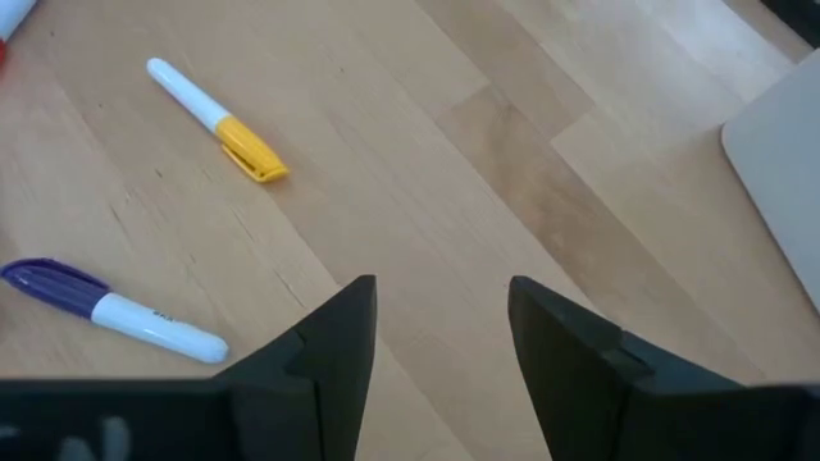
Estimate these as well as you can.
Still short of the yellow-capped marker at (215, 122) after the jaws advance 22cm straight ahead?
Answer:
No.
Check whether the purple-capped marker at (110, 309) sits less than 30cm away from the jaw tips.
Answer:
Yes.
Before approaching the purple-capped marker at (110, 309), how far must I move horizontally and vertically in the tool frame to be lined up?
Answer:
Left 12.4cm and down 2.8cm.
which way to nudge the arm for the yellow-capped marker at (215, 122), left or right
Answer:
Left.
